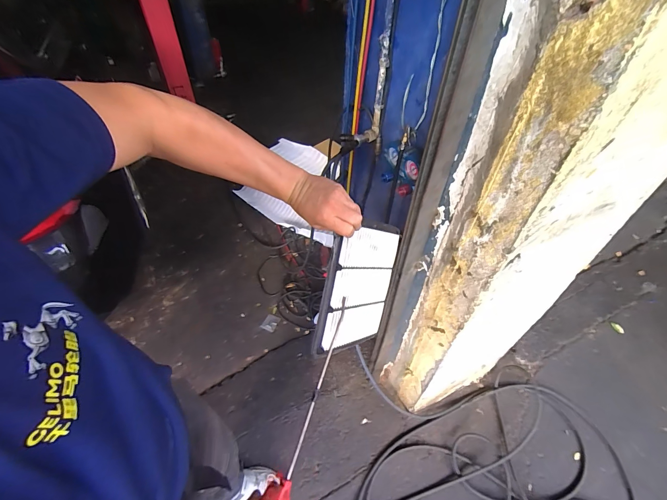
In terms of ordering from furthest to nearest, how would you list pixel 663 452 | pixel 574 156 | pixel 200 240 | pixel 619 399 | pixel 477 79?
pixel 200 240, pixel 619 399, pixel 663 452, pixel 477 79, pixel 574 156

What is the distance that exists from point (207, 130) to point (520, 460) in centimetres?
174.8

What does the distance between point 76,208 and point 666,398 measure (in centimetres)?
290.4

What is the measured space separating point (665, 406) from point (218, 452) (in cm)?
213.5

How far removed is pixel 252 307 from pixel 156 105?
1684 millimetres

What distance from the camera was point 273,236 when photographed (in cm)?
234.6

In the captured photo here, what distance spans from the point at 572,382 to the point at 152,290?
2458mm

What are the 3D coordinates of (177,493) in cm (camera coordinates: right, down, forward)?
(-21.4, 33.3, 43.6)

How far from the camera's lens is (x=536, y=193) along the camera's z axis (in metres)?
0.55

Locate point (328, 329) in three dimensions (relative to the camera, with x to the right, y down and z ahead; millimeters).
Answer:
(-10, 146, 582)

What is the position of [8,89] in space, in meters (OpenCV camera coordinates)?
(-0.276, -0.137, 0.270)

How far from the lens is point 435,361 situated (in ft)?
3.40

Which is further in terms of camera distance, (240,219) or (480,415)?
(240,219)

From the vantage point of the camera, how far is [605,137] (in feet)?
1.67

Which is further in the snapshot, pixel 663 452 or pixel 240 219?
pixel 240 219

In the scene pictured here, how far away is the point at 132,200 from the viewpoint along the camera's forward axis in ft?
6.32

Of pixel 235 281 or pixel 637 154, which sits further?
pixel 235 281

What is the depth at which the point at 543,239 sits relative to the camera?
0.71 meters

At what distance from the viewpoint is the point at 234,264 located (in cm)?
221.2

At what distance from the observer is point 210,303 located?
1.99m

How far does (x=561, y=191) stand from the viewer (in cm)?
56.9

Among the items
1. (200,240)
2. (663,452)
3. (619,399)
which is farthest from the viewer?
(200,240)

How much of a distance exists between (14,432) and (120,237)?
209.5 cm
